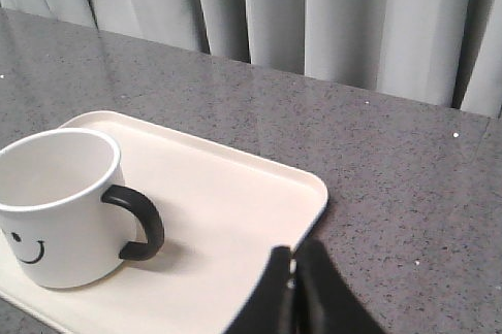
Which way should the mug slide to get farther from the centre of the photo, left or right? Left.
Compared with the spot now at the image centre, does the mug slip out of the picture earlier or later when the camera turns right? Earlier.
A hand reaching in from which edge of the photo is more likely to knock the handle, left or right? Left.
